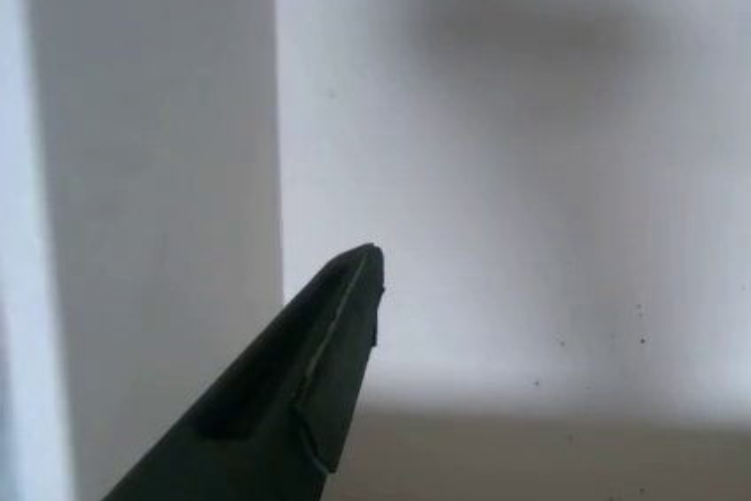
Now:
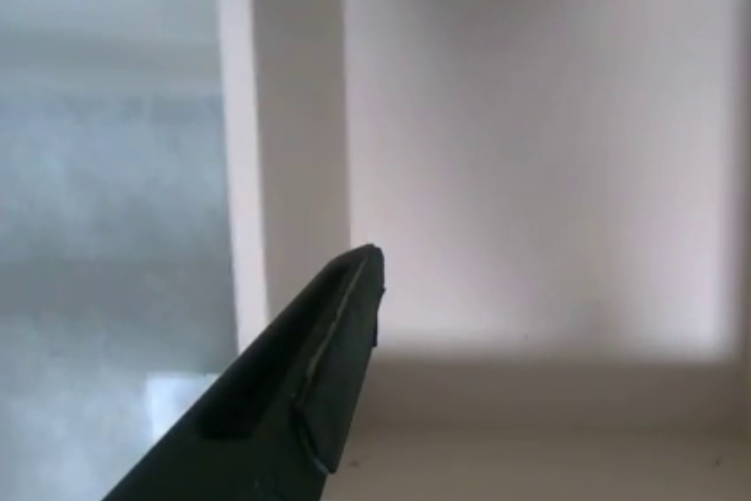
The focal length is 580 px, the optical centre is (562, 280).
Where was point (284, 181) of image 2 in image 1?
[117, 136]
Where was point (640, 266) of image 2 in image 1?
[711, 285]
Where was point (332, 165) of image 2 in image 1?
[242, 122]
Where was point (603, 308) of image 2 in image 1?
[653, 346]
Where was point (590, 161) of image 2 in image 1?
[640, 126]
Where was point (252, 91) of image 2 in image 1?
out of view
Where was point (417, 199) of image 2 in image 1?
[380, 178]
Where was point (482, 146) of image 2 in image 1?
[478, 100]
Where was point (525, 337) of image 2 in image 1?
[536, 385]
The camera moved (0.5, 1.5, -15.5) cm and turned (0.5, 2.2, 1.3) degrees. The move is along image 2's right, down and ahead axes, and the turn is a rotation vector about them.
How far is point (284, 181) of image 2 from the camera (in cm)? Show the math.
Match in image 1: (117, 136)
Lens distortion: small
Corrected for the turn = (117, 136) rotated by (-0.5, -2.2, -1.3) degrees = (78, 148)
Disparity in x = 78 − 284 = -206 px
Pixels from centre = 78 − 562 = -484 px
Depth = (focal length × move right − pixels from centre × move ahead) ÷ disparity = (580 × 0.5 − (-484) × (-15.5)) ÷ (-206) = (290 − 7502) ÷ (-206) = -7212 ÷ (-206) = 35.0 cm
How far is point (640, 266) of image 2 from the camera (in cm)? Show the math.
Match in image 1: (711, 285)
Lens distortion: small
Corrected for the turn = (711, 285) rotated by (-0.5, -2.2, -1.3) degrees = (688, 287)
Disparity in x = 688 − 640 = 48 px
Pixels from centre = 688 − 562 = 126 px
Depth = (focal length × move right − pixels from centre × move ahead) ÷ disparity = (580 × 0.5 − 126 × (-15.5)) ÷ 48 = (290 − (-1953)) ÷ 48 = 2243 ÷ 48 = 46.7 cm
